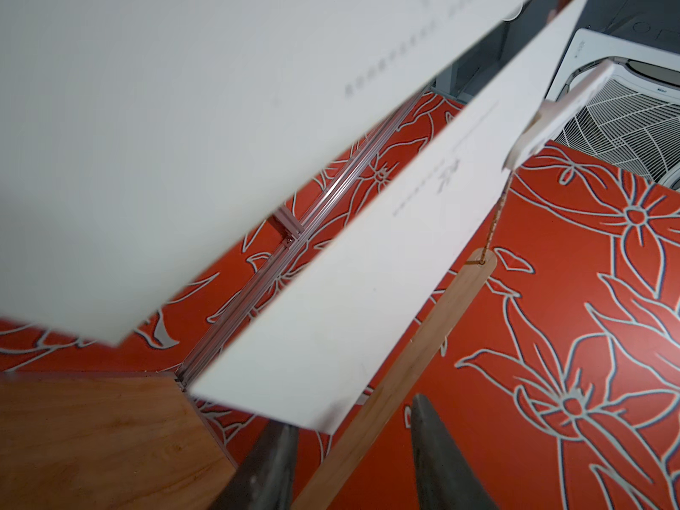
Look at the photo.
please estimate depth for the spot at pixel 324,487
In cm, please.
~28.3 cm.
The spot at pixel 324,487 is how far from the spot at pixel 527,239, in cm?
~57.8 cm.
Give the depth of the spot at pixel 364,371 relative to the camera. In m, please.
~0.116 m.
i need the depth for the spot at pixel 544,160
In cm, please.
~64.1 cm.
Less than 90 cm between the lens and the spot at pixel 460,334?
Yes.
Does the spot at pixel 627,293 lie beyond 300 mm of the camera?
Yes.
